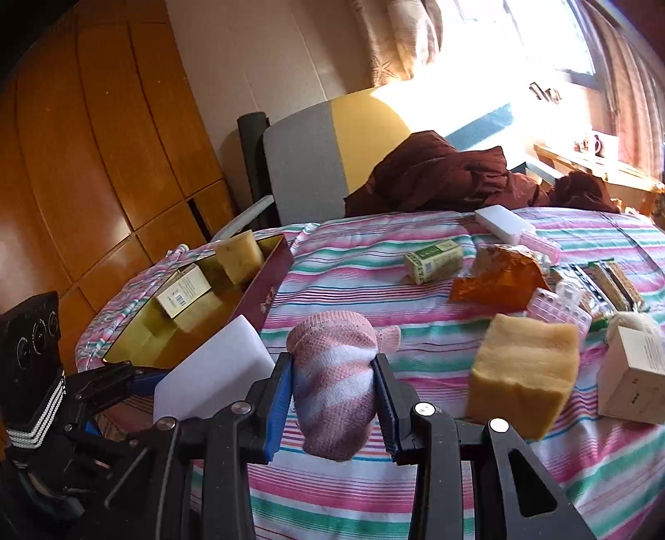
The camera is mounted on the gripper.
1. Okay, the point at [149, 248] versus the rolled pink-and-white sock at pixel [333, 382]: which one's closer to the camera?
The rolled pink-and-white sock at pixel [333, 382].
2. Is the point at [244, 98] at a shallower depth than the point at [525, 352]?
No.
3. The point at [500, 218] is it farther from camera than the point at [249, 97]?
No.
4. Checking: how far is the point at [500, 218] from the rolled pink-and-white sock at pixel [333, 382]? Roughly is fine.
15 inches.
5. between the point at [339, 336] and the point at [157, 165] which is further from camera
The point at [157, 165].
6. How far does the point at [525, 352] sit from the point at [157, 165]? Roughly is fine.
60 inches.
